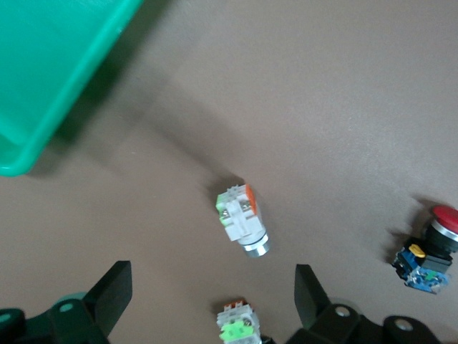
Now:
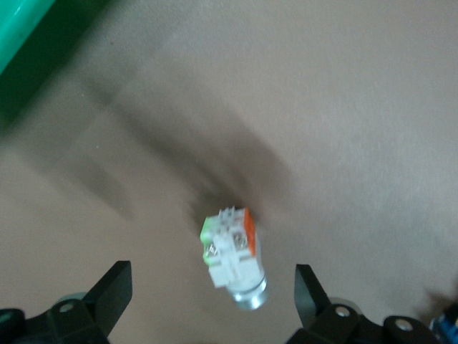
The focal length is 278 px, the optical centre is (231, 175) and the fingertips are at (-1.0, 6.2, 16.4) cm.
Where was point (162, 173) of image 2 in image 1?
[183, 167]
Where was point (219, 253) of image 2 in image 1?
[231, 215]
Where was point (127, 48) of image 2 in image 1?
[149, 80]
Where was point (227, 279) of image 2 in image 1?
[239, 234]
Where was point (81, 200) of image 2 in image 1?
[123, 193]
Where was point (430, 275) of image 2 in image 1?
[389, 218]
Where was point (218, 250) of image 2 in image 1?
[230, 214]
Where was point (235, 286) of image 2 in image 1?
[245, 239]
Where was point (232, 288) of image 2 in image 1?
[243, 241]
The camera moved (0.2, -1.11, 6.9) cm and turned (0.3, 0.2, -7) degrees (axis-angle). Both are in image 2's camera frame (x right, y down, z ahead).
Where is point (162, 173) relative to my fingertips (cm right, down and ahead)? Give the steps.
Same point in image 1: (183, 167)
Lens distortion: small
Corrected for the turn = (183, 167) rotated by (-0.3, -0.2, 7) degrees = (183, 163)
Parallax in x = 183 − 162 = 21 px
Pixels from centre = 183 − 231 = -48 px
Depth = (focal length × move right − pixels from centre × move ahead) / parallax = (278 × 0.2 − (-48) × 6.9) / 21 = (55.6 − (-331.2)) / 21 = 386.8 / 21 = 18.4 cm
Right of the camera = (x − centre x) × depth / focal length = (162 − 231) × 18.4 / 278 = -4.6 cm
Down from the camera = (y − centre y) × depth / focal length = (173 − 175) × 18.4 / 278 = -0.1 cm
Offset = (right, down, depth) − fingertips = (-4.6, -0.1, 18.4) − (-1.0, 6.2, 16.4) = (-3.6, -6.3, 2.0) cm
Between the fingers? no
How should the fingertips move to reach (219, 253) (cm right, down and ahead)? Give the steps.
Same point in image 1: (231, 215)
Lens distortion: small
Corrected for the turn = (231, 215) rotated by (-0.3, -0.2, 7) degrees = (225, 216)
Parallax in y = 216 − 253 = -37 px
Pixels from centre = 216 − 175 = 41 px
Depth = (focal length × move down − pixels from centre × move ahead) / parallax = (278 × (-1.11) − 41 × 6.9) / (-37) = (-308.58 − 282.9) / (-37) = -591.48 / (-37) = 16.0 cm
Right of the camera = (x − centre x) × depth / focal length = (219 − 231) × 16.0 / 278 = -0.7 cm
Down from the camera = (y − centre y) × depth / focal length = (253 − 175) × 16.0 / 278 = 4.5 cm
Offset = (right, down, depth) − fingertips = (-0.7, 4.5, 16.0) − (-1.0, 6.2, 16.4) = (0.3, -1.7, -0.4) cm
Between the fingers? maybe
